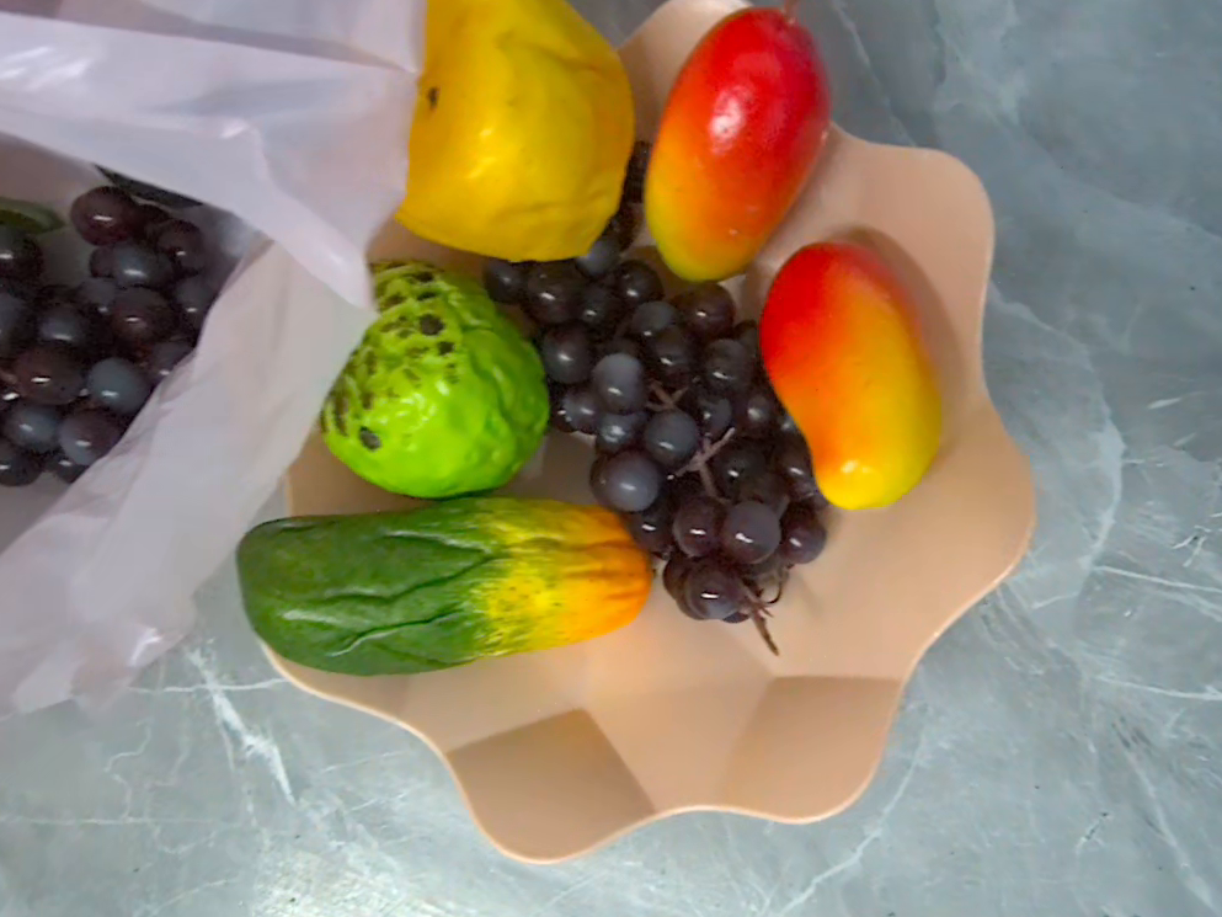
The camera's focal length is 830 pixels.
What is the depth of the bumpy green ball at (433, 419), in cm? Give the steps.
Physical size: about 6.2 cm
Edge pixels: (406, 495), (481, 290)
Size in pixels = sqrt((481 - 406)^2 + (495 - 290)^2) = 218 px
Distance from the camera = focal length * physical size / size in pixels = 830 * 6.2 / 218 = 23.6 cm
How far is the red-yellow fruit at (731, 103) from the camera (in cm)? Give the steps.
Physical size: about 4.5 cm
Edge pixels: (677, 76), (822, 148)
Size in pixels = sqrt((822 - 677)^2 + (148 - 76)^2) = 162 px
Distance from the camera = focal length * physical size / size in pixels = 830 * 4.5 / 162 = 23.1 cm
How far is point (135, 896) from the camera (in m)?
0.32
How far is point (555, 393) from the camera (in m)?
0.29
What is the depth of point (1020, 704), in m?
0.32
